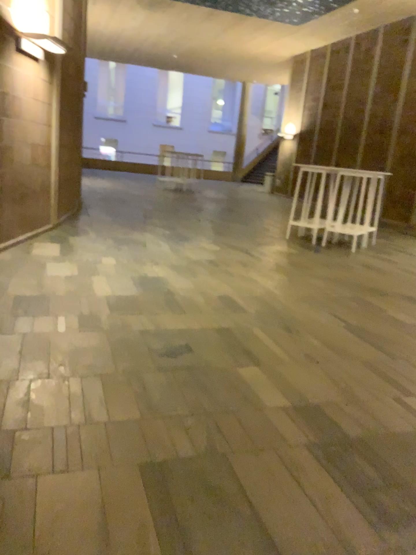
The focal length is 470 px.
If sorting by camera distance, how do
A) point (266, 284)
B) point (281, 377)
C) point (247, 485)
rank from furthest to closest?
point (266, 284), point (281, 377), point (247, 485)

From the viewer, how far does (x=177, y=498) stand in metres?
1.66

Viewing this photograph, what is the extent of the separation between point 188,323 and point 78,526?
195cm

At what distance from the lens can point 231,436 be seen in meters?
2.07

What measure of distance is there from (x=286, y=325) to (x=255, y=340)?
1.50 ft

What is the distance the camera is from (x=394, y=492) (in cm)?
181

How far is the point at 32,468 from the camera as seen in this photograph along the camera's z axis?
173cm

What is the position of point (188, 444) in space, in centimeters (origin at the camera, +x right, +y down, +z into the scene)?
(-8, 73, 198)

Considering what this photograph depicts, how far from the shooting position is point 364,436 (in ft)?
7.15

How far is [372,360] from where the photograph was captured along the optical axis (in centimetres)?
307

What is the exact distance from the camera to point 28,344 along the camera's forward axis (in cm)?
276

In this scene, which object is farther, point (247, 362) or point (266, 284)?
point (266, 284)

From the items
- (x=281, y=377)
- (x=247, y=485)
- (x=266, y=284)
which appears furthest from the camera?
(x=266, y=284)

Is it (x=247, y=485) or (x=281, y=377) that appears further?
(x=281, y=377)

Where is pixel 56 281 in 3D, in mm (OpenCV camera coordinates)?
(-1280, 89, 3951)

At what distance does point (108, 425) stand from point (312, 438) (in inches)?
36.2

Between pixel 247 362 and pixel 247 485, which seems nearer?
pixel 247 485

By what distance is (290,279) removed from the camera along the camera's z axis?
488 centimetres

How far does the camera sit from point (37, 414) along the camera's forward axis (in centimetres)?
208

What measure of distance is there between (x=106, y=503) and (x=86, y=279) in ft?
8.80

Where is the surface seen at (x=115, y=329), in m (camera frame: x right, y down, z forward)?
(-0.62, 0.39, 3.10)

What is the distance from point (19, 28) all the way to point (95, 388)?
165 inches

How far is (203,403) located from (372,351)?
148 cm
